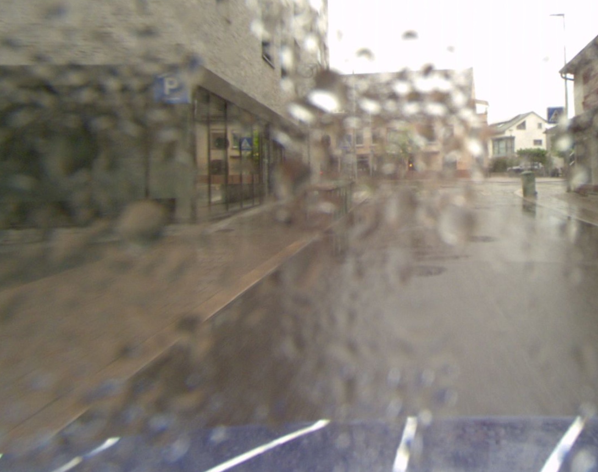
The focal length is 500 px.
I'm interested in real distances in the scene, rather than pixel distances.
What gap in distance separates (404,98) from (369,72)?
333 inches

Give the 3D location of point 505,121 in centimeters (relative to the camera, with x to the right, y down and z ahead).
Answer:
(3292, -1783, 7252)

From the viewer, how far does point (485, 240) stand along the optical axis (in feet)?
32.4

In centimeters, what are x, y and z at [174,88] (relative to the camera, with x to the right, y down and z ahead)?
(-245, -314, 1107)

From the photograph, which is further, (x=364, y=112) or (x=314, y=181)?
(x=364, y=112)

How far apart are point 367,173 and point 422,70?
48.3 ft

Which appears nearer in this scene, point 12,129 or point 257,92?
point 257,92

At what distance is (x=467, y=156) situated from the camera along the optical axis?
49.4m

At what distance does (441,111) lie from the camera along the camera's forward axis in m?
49.9

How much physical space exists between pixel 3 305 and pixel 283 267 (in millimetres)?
3631

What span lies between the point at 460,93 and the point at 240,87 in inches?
1710

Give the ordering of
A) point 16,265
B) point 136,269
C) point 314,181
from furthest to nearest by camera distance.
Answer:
point 314,181, point 16,265, point 136,269

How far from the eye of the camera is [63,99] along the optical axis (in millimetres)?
15052

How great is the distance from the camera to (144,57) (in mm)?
10732

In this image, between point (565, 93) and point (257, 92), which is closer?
point (257, 92)

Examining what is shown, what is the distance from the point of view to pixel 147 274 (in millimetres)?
8871

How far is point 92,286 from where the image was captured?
26.9ft

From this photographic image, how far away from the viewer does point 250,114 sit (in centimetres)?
1804

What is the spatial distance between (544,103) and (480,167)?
3456 cm

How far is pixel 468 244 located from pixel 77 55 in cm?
873

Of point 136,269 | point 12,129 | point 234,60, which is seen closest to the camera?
point 136,269

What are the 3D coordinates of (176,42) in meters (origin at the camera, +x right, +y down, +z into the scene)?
(-2.37, -3.97, 10.60)

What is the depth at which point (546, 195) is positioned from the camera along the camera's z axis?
19.6 metres
